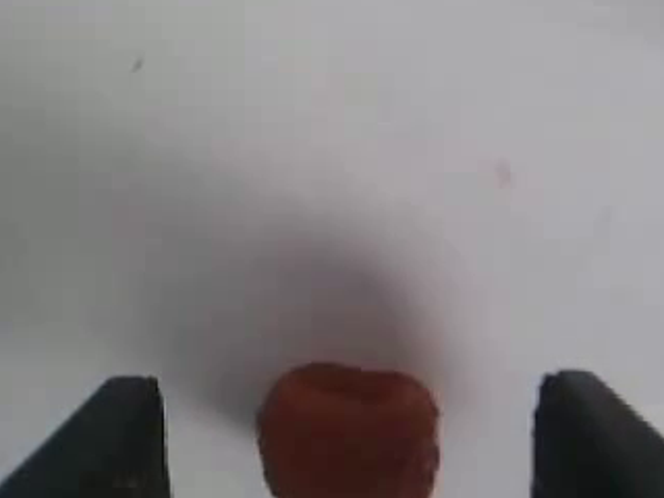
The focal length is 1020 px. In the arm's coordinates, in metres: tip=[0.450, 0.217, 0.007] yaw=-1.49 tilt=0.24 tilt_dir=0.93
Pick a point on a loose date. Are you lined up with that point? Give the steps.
Loose date: at (347, 449)
Where the gripper would land: (362, 429)
Gap right in the image ≈ -0.002 m
Gap up in the image ≈ -0.002 m
Image right, in the arm's axes = (cos(yaw), sin(yaw)) = (cos(-1.49), sin(-1.49)) = (0.081, -0.997)
Image up, in the arm's axes = (-sin(yaw), cos(yaw)) = (0.997, 0.081)
Move = gap right × image right + gap up × image up = -0.002 × (0.081, -0.997) + (-0.002) × (0.997, 0.081) = (-0.002, 0.002) m
Target = tip + move = (0.450, 0.217) + (-0.002, 0.002) = (0.448, 0.219) m
Distance to move = √((-0.002)² + 0.002²) = 0.003 m
Lined up (within 0.02 m)? 0.003 < 0.02, so yes
